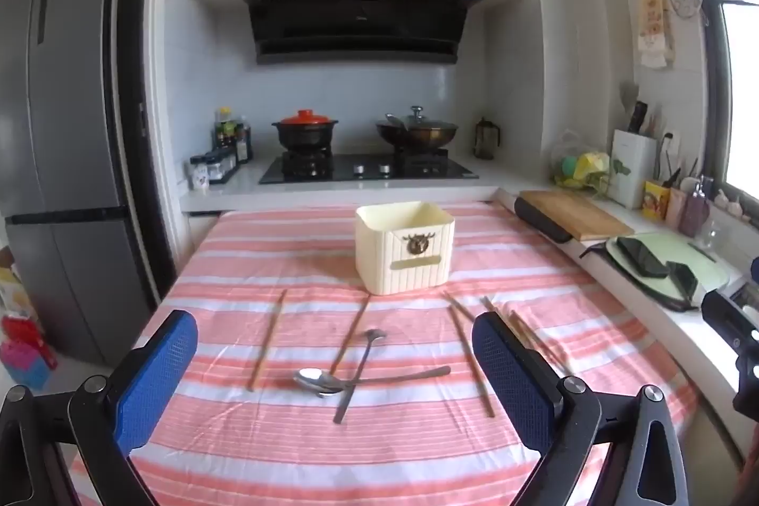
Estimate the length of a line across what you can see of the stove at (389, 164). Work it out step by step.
Real size ≈ 75.2 cm
Endpoints: (269, 167), (456, 163)
Size in pixels = √((456 − 269)² + (167 − 163)²) = 187 px
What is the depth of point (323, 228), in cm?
84.8
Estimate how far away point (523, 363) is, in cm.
7.5
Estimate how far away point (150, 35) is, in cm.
71.7
